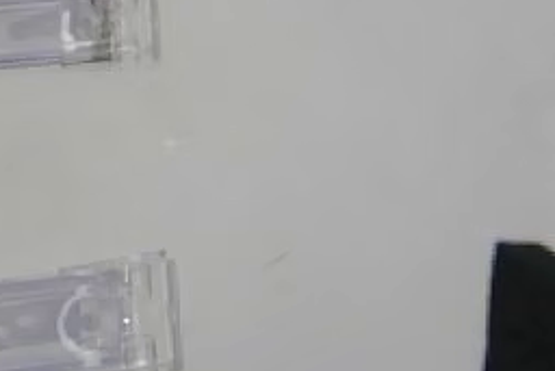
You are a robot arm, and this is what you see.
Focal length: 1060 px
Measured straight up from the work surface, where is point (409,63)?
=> Its height is 0.0 centimetres.
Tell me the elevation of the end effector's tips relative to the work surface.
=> The drop is 20.3 centimetres.
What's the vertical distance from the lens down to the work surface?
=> It's 31.6 centimetres up.
